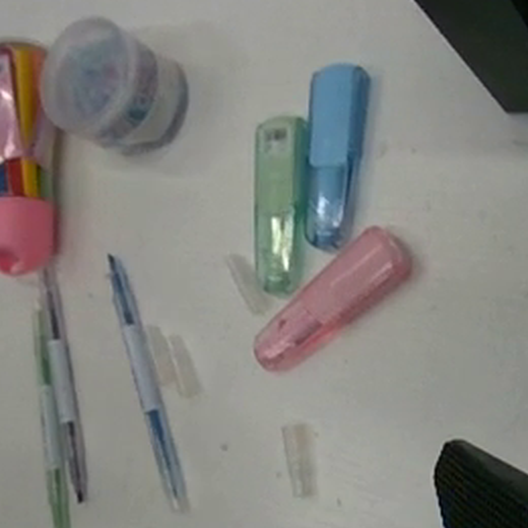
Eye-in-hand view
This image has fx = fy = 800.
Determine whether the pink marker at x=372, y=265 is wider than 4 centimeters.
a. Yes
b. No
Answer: b
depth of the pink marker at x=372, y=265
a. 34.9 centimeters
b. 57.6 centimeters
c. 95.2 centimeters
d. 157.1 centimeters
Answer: a
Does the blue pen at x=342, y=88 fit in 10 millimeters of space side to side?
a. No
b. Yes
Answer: a
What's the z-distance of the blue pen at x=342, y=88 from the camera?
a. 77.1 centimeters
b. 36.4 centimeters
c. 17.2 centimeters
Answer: b
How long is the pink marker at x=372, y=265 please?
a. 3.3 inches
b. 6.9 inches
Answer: a
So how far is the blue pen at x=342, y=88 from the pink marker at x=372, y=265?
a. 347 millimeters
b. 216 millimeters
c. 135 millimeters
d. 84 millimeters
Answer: d
